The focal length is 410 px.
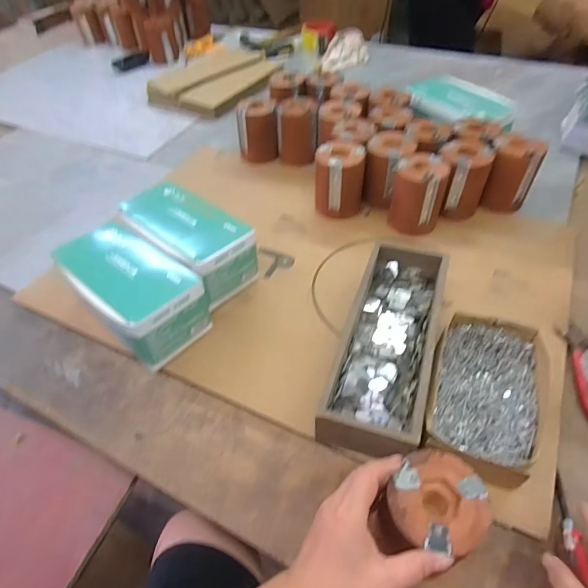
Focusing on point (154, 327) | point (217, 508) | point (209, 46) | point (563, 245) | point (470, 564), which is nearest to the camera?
point (470, 564)

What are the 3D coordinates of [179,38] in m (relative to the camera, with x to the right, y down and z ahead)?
(-0.361, -0.795, 1.327)

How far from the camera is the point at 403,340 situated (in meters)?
0.498

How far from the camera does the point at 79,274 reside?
48.8cm

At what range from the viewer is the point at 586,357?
47.9 centimetres

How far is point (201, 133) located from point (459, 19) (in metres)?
1.039

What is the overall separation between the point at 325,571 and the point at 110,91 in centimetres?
120.3

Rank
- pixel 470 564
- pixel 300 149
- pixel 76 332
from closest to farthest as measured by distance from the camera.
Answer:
pixel 470 564 < pixel 76 332 < pixel 300 149

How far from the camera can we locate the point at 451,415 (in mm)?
419

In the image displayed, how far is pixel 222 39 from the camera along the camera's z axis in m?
1.294

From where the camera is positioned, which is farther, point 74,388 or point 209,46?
point 209,46

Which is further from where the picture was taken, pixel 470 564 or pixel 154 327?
pixel 154 327

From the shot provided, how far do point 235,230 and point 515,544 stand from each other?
467 millimetres

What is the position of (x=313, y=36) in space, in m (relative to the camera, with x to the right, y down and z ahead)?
(0.052, -0.728, 1.214)

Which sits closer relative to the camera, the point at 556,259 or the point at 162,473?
the point at 162,473

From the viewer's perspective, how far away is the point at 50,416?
479mm

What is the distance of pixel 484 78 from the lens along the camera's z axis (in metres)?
1.101

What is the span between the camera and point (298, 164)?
848 millimetres

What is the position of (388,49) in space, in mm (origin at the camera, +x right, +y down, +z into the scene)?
(256, -664, 1169)

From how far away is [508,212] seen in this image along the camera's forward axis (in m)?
0.707

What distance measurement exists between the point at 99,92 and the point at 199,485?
3.540 feet

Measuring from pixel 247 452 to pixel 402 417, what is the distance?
173 mm

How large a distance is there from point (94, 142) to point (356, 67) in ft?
2.349
